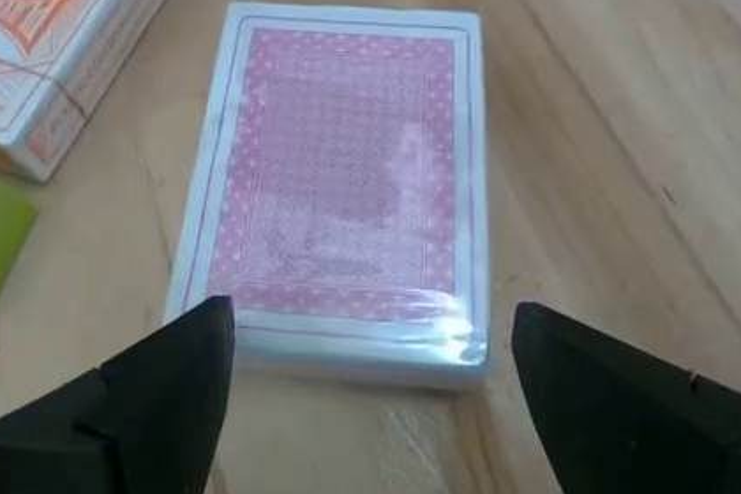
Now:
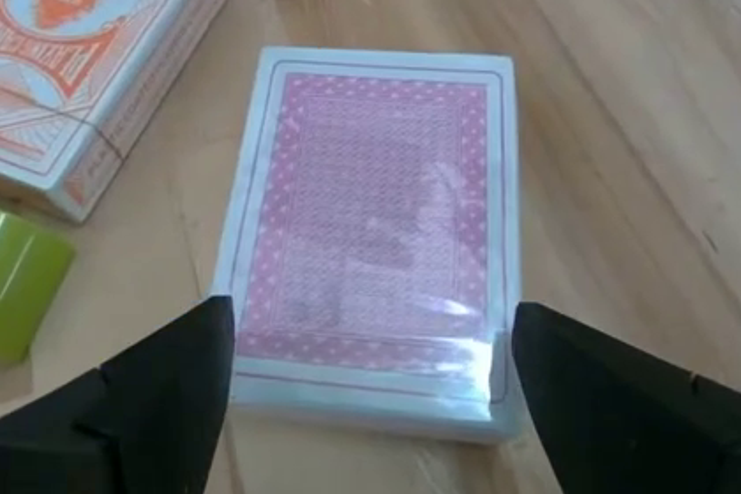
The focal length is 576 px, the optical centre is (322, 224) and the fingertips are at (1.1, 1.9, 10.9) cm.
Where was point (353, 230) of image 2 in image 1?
[322, 182]
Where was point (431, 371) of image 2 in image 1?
[402, 318]
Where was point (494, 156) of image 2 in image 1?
[462, 109]
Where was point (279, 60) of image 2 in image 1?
[246, 16]
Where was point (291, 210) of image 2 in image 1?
[260, 164]
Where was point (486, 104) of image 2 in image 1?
[453, 60]
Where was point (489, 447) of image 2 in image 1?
[458, 391]
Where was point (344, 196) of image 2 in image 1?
[313, 150]
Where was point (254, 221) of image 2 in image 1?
[223, 175]
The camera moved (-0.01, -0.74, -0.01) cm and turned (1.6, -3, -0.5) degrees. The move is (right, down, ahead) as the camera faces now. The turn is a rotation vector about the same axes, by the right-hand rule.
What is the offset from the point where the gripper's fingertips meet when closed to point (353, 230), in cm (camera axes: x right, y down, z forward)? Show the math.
In image 1: (322, 182)
Lens distortion: small
With the camera's turn undone = (322, 182) rotated by (-1.6, 3, 0.5) degrees = (352, 198)
Shift in y = 198 - 230 = -32 px
Pixels from centre = 198 - 224 = -26 px
Depth = (focal length * move down - pixels from centre * move ahead) / shift = (576 * (-0.74) - (-26) * (-0.01)) / (-32) = (-426.24 - 0.26) / (-32) = -426.5 / (-32) = 13.3 cm
Right of the camera = (x - centre x) * depth / focal length = (353 - 322) * 13.3 / 576 = 0.7 cm
Down from the camera = (y - centre y) * depth / focal length = (230 - 224) * 13.3 / 576 = 0.1 cm
From the fingertips = (right, down, depth) - fingertips = (0.7, 0.1, 13.3) - (1.1, 1.9, 10.9) = (-0.4, -1.8, 2.4) cm
Would closing now pinch that exact spot? no
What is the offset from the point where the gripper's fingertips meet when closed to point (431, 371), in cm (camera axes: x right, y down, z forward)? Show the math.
In image 1: (402, 318)
Lens distortion: small
With the camera's turn undone = (402, 318) rotated by (-1.6, 3, 0.5) degrees = (433, 336)
Shift in y = 336 - 371 = -35 px
Pixels from centre = 336 - 224 = 112 px
Depth = (focal length * move down - pixels from centre * move ahead) / shift = (576 * (-0.74) - 112 * (-0.01)) / (-35) = (-426.24 - (-1.12)) / (-35) = -425.12 / (-35) = 12.1 cm
Right of the camera = (x - centre x) * depth / focal length = (431 - 322) * 12.1 / 576 = 2.3 cm
Down from the camera = (y - centre y) * depth / focal length = (371 - 224) * 12.1 / 576 = 3.1 cm
From the fingertips = (right, down, depth) - fingertips = (2.3, 3.1, 12.1) - (1.1, 1.9, 10.9) = (1.2, 1.2, 1.2) cm
Would closing now pinch that exact spot? maybe
